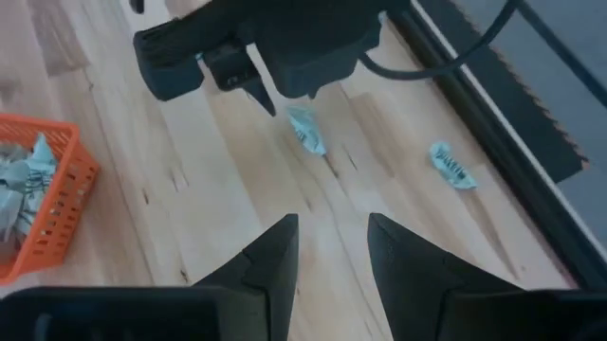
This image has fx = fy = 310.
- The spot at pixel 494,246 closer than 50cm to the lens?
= Yes.
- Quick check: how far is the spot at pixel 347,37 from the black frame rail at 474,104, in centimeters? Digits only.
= 21.3
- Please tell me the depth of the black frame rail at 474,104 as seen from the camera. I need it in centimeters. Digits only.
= 30.0
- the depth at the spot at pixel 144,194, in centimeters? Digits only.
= 26.8
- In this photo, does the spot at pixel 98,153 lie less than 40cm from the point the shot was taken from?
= Yes.
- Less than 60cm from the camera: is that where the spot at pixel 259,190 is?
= Yes.
